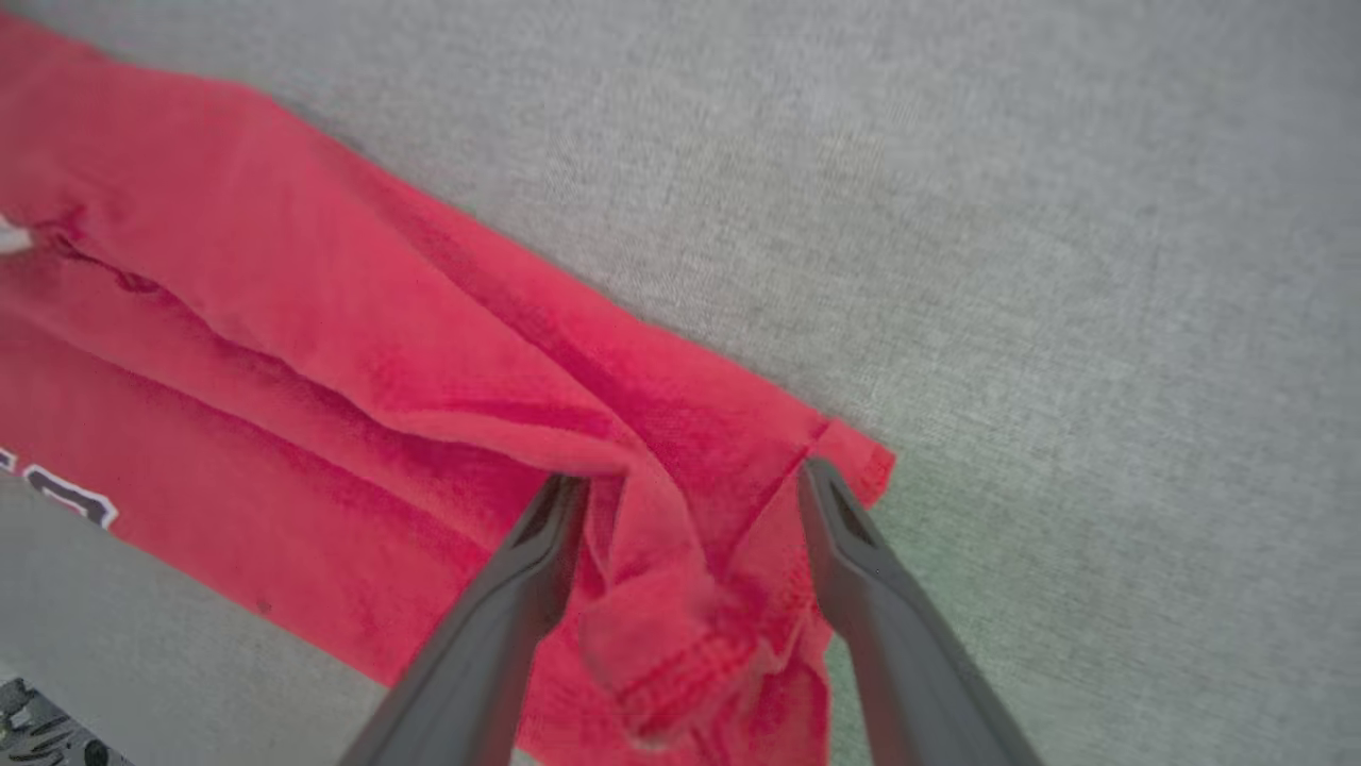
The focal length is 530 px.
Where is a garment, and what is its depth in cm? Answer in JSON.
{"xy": [309, 373], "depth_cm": 13.2}
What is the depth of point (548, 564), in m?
0.081
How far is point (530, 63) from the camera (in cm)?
16.0
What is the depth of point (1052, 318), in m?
0.138
